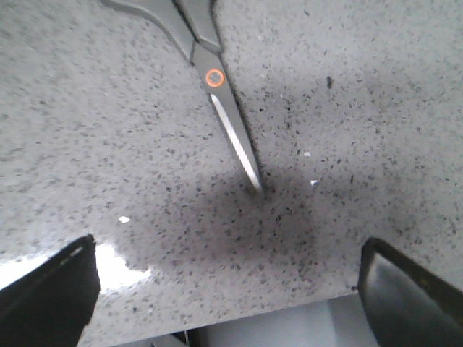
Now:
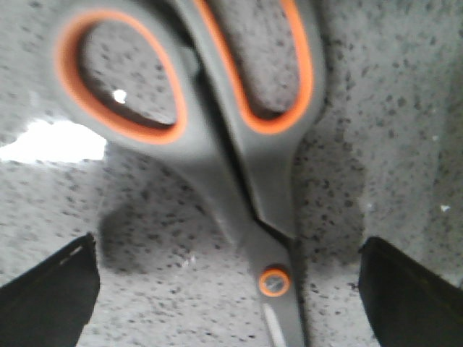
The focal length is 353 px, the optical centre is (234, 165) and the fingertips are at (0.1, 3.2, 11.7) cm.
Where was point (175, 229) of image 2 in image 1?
[152, 62]
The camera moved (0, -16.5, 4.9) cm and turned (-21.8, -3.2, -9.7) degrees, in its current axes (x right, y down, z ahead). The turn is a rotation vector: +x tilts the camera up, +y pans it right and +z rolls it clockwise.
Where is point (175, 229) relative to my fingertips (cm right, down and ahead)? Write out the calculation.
Match in image 1: (152, 62)
Lens distortion: small
Corrected for the turn = (152, 62) rotated by (21.8, 3.2, 9.7) degrees = (192, -123)
Parallax in y = -123 - 229 = -352 px
Pixels from centre = -123 - 165 = -288 px
Depth = (focal length × move down - pixels from centre × move ahead) / parallax = (353 × (-16.5) - (-288) × 4.9) / (-352) = (-5824.5 - (-1411.2)) / (-352) = -4413.3 / (-352) = 12.5 cm
Right of the camera = (x - centre x) × depth / focal length = (175 - 234) × 12.5 / 353 = -2.1 cm
Down from the camera = (y - centre y) × depth / focal length = (229 - 165) × 12.5 / 353 = 2.3 cm
Offset = (right, down, depth) - fingertips = (-2.1, 2.3, 12.5) - (0.1, 3.2, 11.7) = (-2.2, -0.9, 0.8) cm
Between the fingers? maybe
